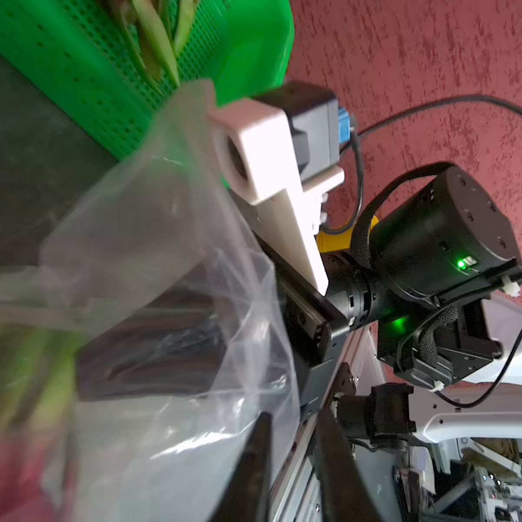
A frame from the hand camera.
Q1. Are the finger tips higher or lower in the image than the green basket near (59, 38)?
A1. lower

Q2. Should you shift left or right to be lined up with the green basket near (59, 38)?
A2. left

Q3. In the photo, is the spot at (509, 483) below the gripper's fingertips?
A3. yes

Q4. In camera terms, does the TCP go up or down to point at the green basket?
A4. up

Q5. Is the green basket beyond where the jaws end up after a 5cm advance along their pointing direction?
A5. yes

